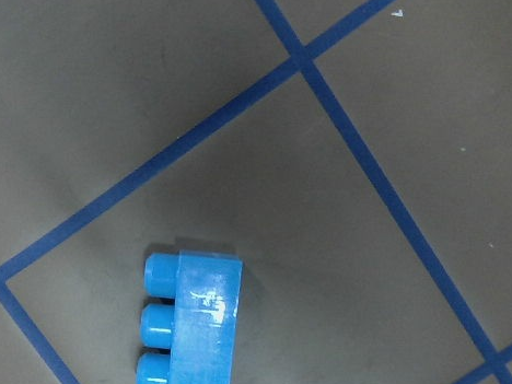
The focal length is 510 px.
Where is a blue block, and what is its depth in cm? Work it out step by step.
Location: (194, 328)
Endpoints: (141, 327), (234, 335)
Size in pixels = sqrt((234 - 141)^2 + (335 - 327)^2) = 93 px
Actual size: about 5.6 cm
Distance = focal length * actual size / size in pixels = 510 * 5.6 / 93 = 30.7 cm
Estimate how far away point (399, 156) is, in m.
0.32
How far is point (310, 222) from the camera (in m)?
0.33
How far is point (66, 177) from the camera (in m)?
0.32
